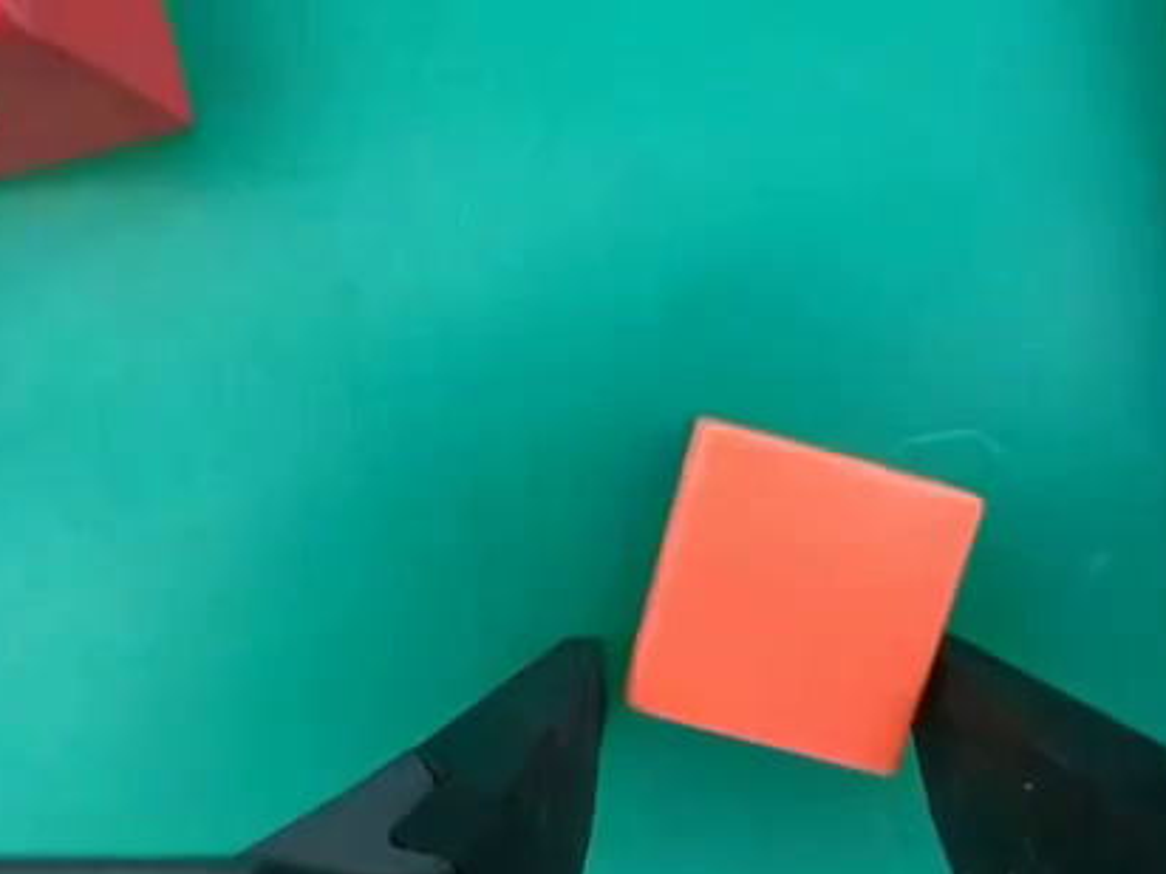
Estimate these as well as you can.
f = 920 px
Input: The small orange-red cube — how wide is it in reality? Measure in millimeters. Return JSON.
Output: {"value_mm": 29}
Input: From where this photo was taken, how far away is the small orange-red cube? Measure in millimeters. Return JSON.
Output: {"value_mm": 89}
